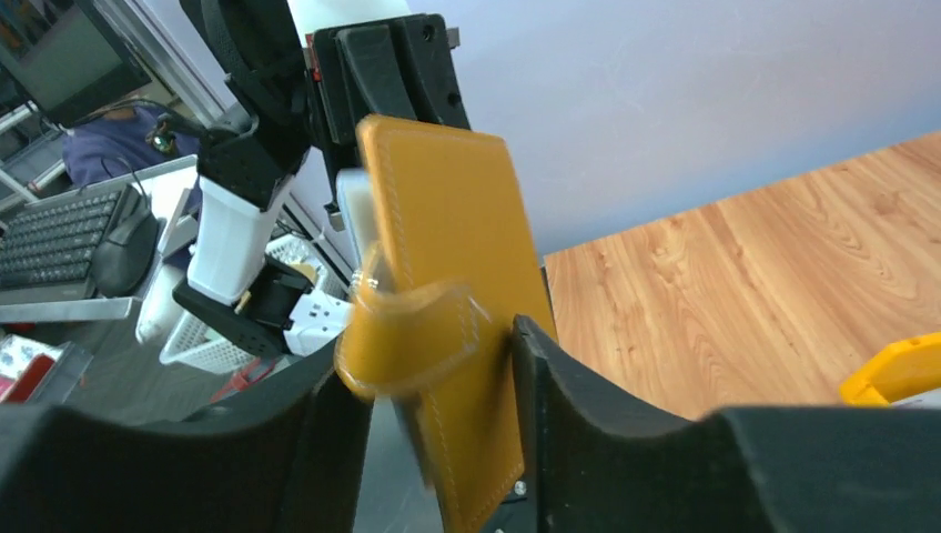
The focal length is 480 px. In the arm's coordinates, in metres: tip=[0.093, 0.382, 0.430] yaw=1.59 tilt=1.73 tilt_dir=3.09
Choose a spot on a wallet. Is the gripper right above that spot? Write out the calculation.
Wallet: at (448, 278)
Where the gripper would land: (447, 326)
Offset right in the image ≈ 0.010 m
Offset up in the image ≈ -0.004 m
Image right, in the arm's axes = (cos(yaw), sin(yaw)) = (cos(1.59), sin(1.59)) = (-0.019, 1.000)
Image up, in the arm's axes = (-sin(yaw), cos(yaw)) = (-1.000, -0.019)
Move = offset right × image right + offset up × image up = 0.010 × (-0.019, 1.000) + (-0.004) × (-1.000, -0.019) = (0.004, 0.010) m
New position = tip + move = (0.093, 0.382) + (0.004, 0.010) = (0.097, 0.392) m
Length of the move = √(0.004² + 0.010²) = 0.011 m
Lined up (within 0.02 m)? 0.011 < 0.02, so yes
